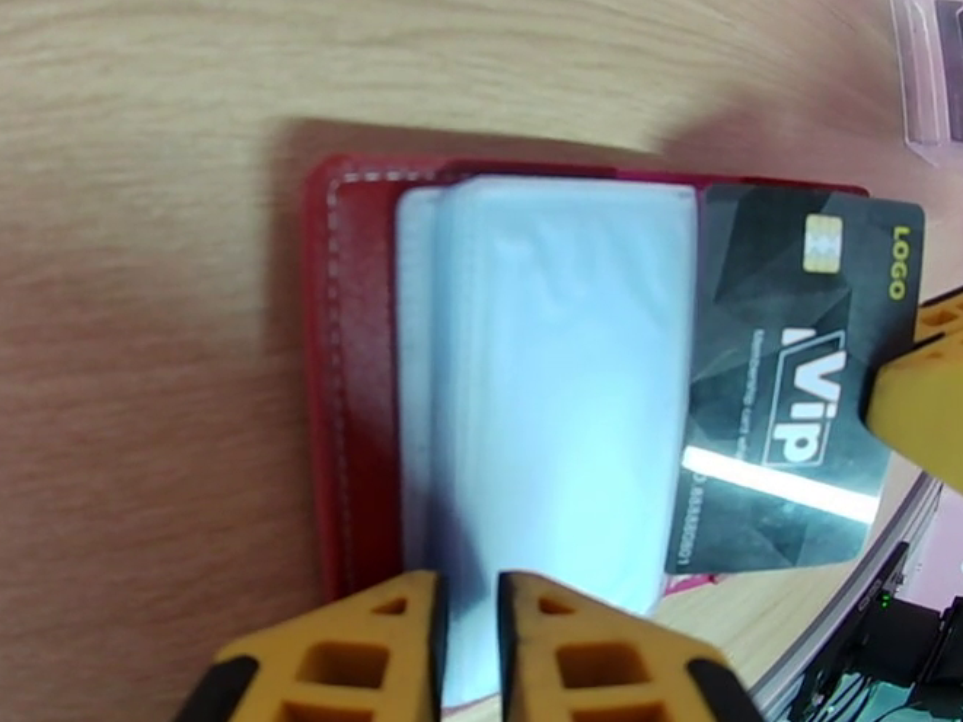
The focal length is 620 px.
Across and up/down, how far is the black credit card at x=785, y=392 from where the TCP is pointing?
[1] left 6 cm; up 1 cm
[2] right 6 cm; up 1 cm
2
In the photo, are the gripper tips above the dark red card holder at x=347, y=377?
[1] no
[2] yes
1
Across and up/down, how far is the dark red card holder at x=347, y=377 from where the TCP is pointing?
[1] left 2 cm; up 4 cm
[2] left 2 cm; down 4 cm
1
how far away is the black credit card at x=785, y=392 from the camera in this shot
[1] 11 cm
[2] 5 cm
1
